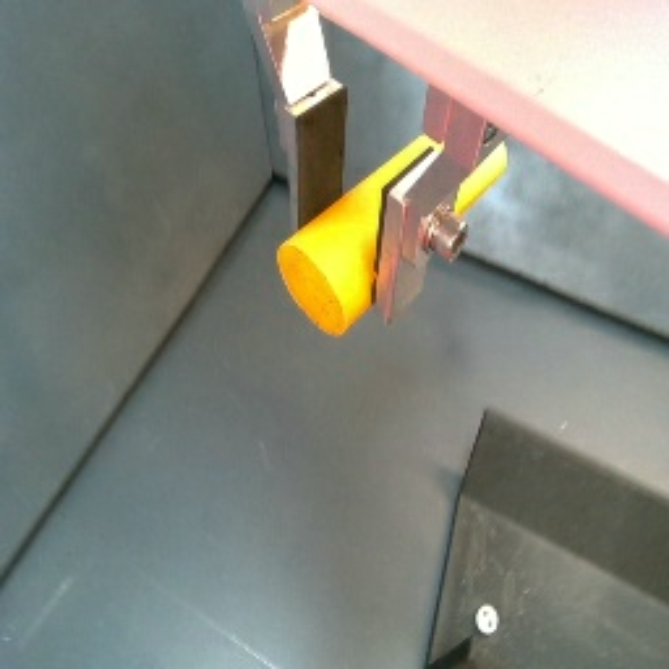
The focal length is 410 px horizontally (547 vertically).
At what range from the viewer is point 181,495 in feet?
0.78

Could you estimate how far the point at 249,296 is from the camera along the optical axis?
0.31 m

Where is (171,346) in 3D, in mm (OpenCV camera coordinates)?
(-108, 5, 284)

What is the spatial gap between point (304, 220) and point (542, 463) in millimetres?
164

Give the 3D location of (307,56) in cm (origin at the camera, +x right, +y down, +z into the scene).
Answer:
(-0.6, -6.9, 13.3)

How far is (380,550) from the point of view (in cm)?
22.6

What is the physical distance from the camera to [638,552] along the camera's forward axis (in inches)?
8.32

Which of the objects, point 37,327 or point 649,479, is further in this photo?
point 649,479

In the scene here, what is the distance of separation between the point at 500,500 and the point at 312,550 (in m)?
0.11

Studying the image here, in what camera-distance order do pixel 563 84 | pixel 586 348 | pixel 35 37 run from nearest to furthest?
pixel 563 84 → pixel 35 37 → pixel 586 348

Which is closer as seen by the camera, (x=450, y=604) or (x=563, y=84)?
(x=563, y=84)

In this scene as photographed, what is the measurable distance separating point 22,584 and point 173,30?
0.936ft

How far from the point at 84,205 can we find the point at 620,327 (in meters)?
0.38

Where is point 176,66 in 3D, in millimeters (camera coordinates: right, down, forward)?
(-111, -150, 299)

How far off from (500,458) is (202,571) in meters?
0.17

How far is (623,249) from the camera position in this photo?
294 millimetres

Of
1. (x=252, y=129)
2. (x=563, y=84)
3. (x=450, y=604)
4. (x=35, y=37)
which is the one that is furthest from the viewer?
(x=252, y=129)

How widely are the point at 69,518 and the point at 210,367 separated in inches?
4.05

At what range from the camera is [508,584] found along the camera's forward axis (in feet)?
0.70

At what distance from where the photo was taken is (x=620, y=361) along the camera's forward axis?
0.29m

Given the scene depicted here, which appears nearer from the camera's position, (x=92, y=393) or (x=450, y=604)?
(x=450, y=604)

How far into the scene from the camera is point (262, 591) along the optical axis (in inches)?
8.43

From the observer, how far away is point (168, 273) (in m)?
0.28
